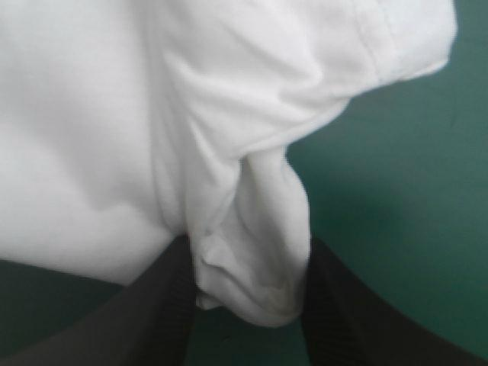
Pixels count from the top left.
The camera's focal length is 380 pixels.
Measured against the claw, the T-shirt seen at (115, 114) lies left.
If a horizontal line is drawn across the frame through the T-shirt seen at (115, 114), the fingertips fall below it.
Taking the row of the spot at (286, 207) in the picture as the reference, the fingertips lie below it.
